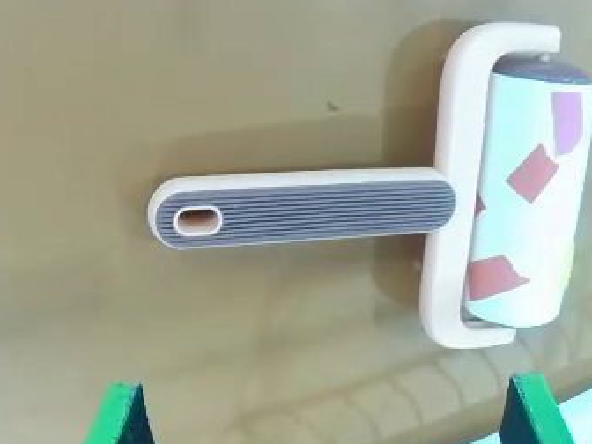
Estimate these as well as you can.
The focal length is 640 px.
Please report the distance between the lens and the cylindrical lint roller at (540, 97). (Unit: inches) 8.7 inches
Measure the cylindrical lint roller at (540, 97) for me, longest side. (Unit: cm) 10.7 centimeters
